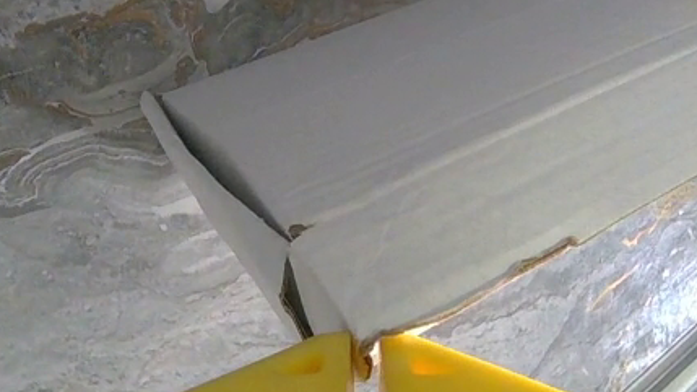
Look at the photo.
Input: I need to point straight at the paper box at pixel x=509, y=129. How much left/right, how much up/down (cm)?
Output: 2.9 cm to the right; 1.7 cm up
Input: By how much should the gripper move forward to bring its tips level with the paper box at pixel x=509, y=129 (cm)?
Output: 4.6 cm
